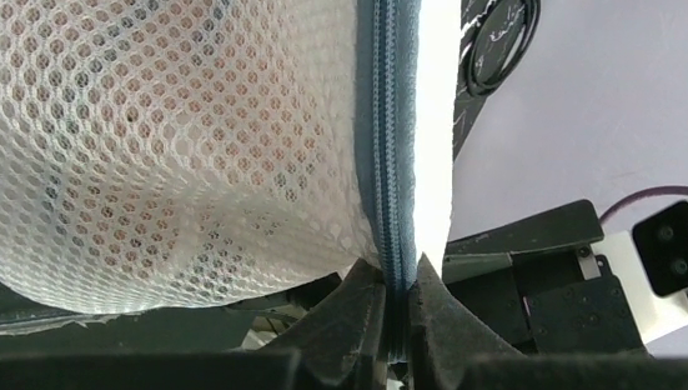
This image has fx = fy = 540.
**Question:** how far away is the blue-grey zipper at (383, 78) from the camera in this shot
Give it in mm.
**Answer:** 94 mm

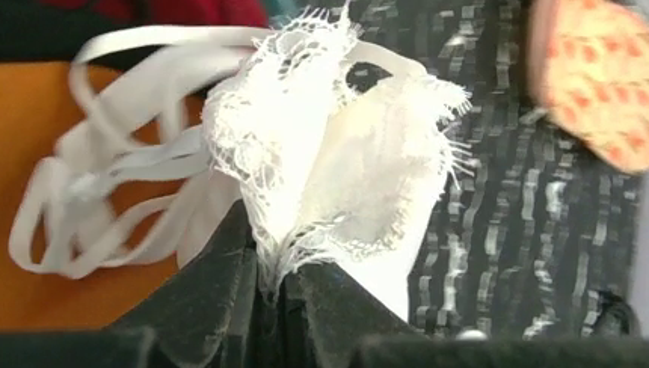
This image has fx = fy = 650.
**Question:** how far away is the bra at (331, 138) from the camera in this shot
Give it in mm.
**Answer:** 127 mm

